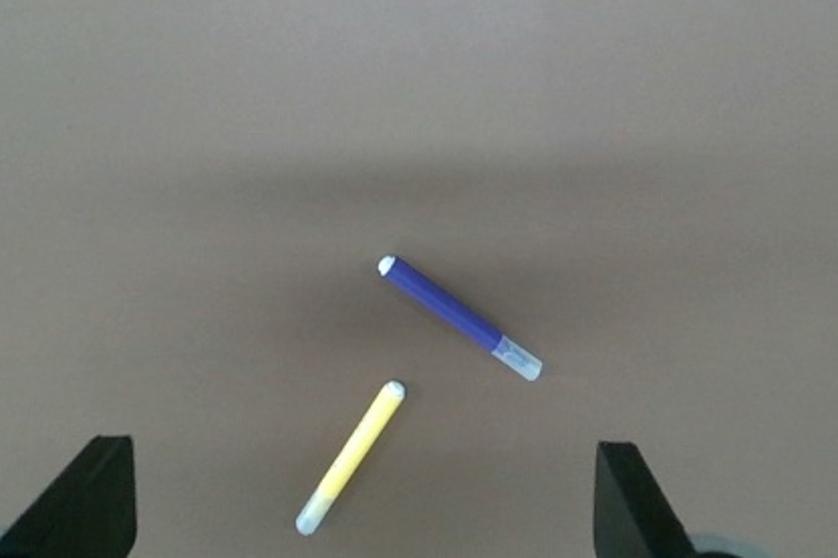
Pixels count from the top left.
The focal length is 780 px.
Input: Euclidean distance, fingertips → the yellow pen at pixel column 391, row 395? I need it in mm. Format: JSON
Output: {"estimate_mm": 391}
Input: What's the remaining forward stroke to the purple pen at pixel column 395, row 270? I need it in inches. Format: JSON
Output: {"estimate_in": 14.2}
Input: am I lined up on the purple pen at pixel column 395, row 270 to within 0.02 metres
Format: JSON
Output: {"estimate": false}
